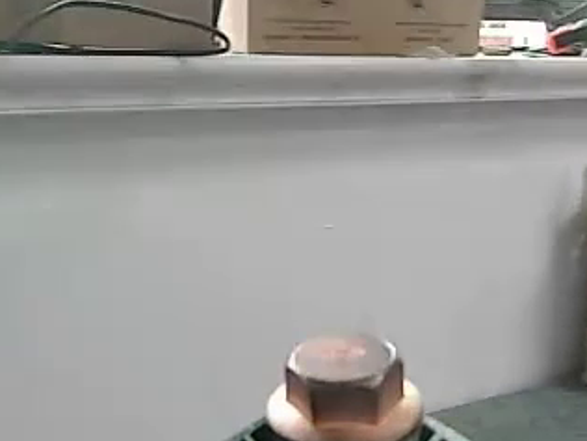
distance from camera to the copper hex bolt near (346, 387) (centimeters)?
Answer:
Approximately 11.3 cm
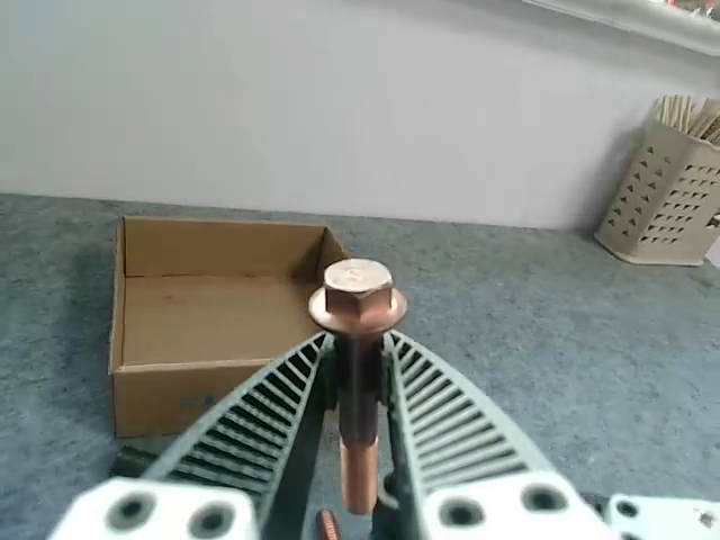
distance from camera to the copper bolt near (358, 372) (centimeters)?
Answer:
Approximately 12.1 cm
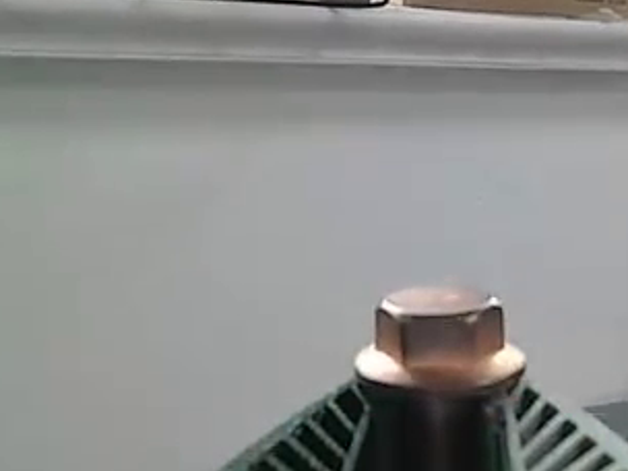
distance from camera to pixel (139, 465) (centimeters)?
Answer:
Approximately 52.8 cm
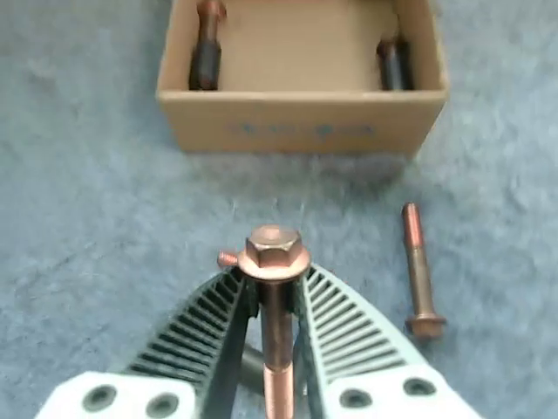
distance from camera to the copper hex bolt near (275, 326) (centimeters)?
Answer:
Approximately 12.3 cm
